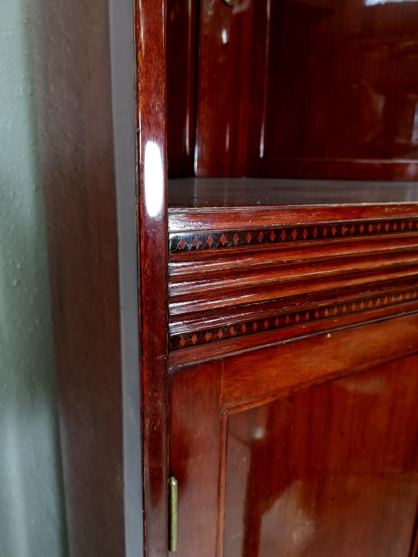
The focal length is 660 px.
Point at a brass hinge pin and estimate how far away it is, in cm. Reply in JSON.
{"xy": [173, 513], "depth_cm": 52.8}
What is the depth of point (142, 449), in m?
0.50
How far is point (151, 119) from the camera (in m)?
0.43
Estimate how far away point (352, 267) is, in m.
0.57
